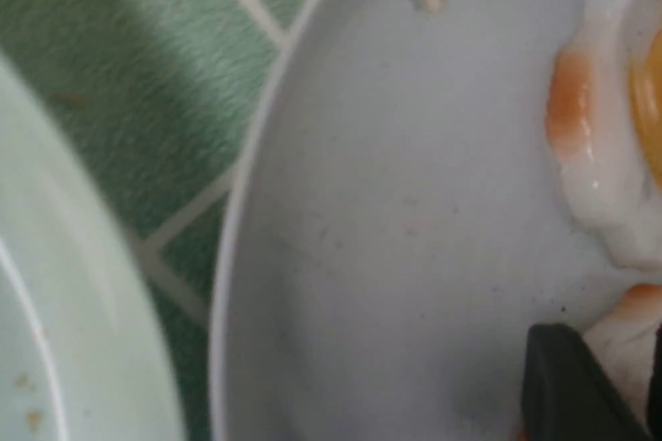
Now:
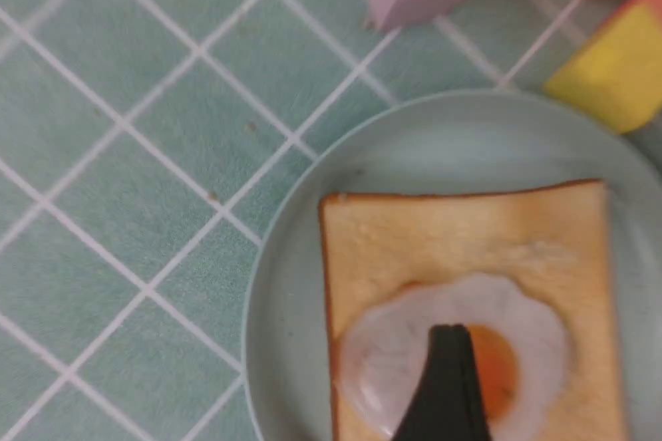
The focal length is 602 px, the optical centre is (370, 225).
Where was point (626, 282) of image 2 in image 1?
out of view
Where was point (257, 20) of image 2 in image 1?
out of view
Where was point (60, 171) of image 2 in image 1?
out of view
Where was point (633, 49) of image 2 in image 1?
out of view
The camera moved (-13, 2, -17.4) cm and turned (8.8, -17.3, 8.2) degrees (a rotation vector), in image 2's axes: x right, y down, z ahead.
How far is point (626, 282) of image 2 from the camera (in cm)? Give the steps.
In image 1: out of view, so can't triangulate
Depth by eye ≈ 25.9 cm
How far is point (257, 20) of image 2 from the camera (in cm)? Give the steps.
In image 1: out of view, so can't triangulate
Depth by eye ≈ 24.9 cm
